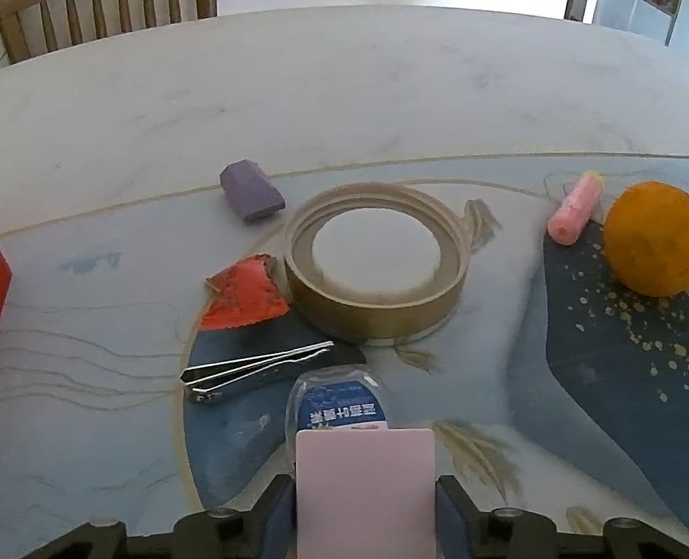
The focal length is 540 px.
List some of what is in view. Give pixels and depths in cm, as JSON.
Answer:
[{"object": "tape roll", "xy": [378, 263], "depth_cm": 21.4}, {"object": "pink stick", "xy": [574, 216], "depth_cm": 25.3}, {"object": "red wrapper", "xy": [242, 295], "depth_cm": 19.9}, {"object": "purple eraser", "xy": [250, 191], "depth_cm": 25.8}, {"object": "blue-labelled packet", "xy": [342, 409], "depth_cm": 16.9}]

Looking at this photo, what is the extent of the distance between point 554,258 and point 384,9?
36.6 centimetres

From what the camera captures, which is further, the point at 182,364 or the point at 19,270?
the point at 19,270

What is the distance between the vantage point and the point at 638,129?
35.1 cm

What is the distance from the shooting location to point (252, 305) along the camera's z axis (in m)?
0.197

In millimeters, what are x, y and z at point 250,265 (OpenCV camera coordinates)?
(-37, -6, 207)

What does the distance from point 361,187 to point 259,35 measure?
0.280 m

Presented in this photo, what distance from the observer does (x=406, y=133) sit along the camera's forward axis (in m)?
0.321

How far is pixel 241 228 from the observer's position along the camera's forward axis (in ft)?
0.847

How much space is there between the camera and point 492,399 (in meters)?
0.192

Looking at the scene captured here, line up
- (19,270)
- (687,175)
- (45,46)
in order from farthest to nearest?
(45,46) > (687,175) > (19,270)

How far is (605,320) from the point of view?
0.723 ft

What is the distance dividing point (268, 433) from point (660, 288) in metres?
0.180

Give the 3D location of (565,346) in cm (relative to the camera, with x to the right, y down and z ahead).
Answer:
(9.2, 2.6, 21.0)

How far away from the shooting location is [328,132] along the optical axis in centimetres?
32.0

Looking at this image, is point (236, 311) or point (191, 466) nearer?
point (191, 466)

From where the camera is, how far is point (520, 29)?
47.9 centimetres

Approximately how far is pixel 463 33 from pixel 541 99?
0.132 meters
